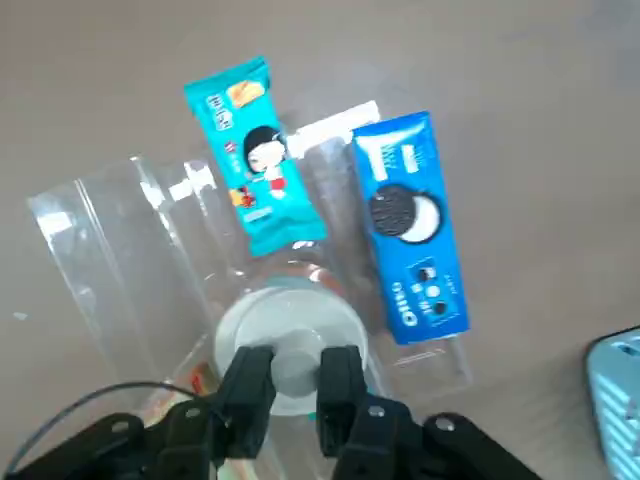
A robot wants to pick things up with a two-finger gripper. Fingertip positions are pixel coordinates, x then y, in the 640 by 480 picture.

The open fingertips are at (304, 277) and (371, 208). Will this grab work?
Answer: No

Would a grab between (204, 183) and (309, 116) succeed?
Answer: Yes

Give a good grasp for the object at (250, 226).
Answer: [[216, 182], [307, 149]]

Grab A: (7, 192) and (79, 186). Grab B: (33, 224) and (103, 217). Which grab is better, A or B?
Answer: B

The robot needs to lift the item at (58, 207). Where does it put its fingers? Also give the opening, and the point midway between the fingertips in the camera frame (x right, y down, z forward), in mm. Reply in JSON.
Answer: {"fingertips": [[30, 236], [110, 215]], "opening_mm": 82, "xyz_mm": [-244, -18, 371]}

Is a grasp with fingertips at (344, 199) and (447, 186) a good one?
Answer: Yes

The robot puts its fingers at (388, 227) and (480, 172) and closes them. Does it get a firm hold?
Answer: No

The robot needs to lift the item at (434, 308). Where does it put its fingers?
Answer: [[355, 240], [452, 218]]

